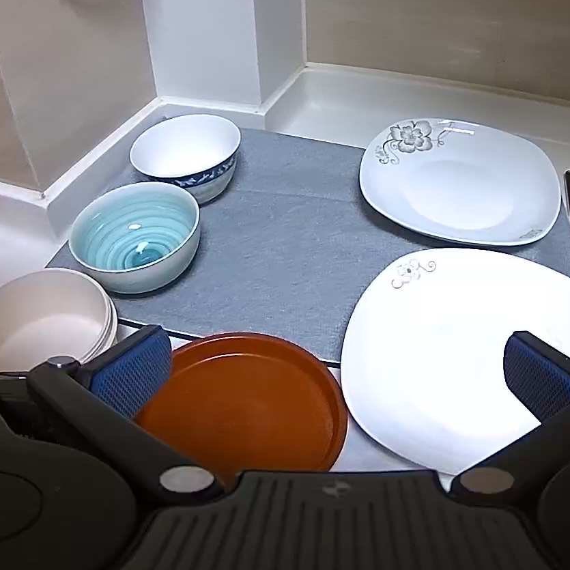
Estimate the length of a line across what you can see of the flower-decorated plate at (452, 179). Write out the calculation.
Actual size ≈ 22.1 cm
Edge pixels: (362, 159), (560, 205)
Apparent size = √((560 − 362)² + (205 − 159)²) = 203 px
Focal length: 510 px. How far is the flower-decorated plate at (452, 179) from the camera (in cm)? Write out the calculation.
Depth = focal length × actual size ÷ apparent size = 510 × 22.1 ÷ 203 = 55.5 cm
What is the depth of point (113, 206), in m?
0.458
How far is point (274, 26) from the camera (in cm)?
59.1
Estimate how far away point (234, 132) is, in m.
0.534
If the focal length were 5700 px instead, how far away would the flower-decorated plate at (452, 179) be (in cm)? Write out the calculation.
Depth = focal length × actual size ÷ apparent size = 5700 × 22.1 ÷ 203 = 620.5 cm
